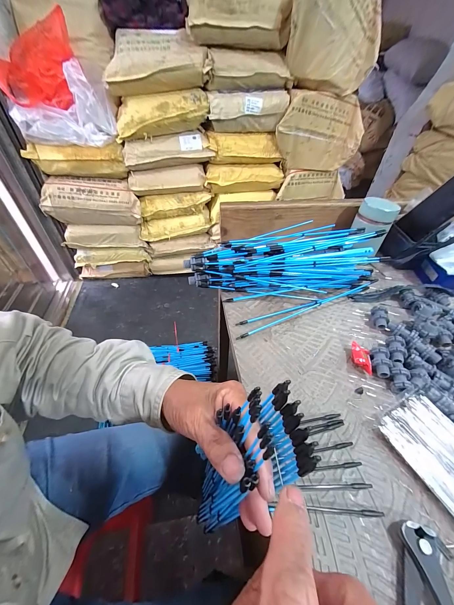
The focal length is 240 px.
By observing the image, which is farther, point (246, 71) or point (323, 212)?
point (246, 71)

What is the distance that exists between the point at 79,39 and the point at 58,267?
104.4 centimetres

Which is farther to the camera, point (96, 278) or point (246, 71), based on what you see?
point (96, 278)

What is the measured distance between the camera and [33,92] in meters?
0.956

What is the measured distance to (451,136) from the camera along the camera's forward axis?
143.5 centimetres

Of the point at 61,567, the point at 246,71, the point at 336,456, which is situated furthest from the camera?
the point at 246,71

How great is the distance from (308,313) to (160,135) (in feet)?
3.720

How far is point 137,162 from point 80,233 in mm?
499

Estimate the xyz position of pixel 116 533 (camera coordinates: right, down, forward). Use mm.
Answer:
(-340, 713, 738)

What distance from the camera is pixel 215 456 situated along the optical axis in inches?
6.70

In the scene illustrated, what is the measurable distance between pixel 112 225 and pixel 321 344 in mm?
1328

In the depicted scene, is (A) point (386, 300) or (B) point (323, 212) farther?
(B) point (323, 212)

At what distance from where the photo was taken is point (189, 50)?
0.946 m

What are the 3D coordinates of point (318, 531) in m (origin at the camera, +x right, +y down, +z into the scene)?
(0.080, 0.201, 0.211)

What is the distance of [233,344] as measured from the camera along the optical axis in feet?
1.135

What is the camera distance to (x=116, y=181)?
119.3cm

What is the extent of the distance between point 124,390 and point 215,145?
125.8 cm

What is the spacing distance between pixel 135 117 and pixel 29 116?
0.400 meters

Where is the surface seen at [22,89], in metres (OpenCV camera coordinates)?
(-0.809, -0.842, 0.947)

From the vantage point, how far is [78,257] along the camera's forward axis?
1.351 meters

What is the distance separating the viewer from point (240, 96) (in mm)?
1039

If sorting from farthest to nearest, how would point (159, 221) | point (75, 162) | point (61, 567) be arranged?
point (159, 221), point (75, 162), point (61, 567)

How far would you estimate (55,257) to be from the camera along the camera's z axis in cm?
135.9
